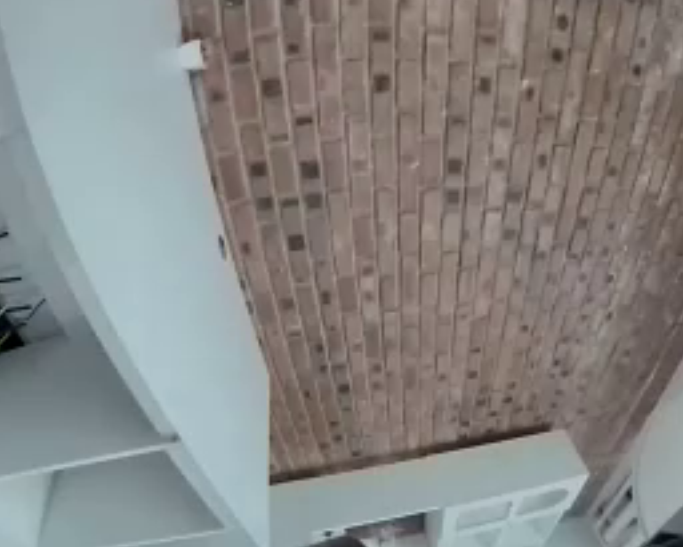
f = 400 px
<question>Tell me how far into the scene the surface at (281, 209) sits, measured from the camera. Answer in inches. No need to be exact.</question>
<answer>42in.</answer>
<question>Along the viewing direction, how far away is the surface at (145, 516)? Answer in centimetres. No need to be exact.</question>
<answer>83cm.</answer>
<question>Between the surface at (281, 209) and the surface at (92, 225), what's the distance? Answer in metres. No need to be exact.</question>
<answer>0.63m.</answer>
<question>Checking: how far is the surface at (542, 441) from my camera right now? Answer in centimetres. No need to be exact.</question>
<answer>150cm.</answer>
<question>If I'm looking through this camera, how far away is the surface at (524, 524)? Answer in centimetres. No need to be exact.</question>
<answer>146cm.</answer>
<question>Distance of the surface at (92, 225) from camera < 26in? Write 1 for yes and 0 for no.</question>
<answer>1</answer>
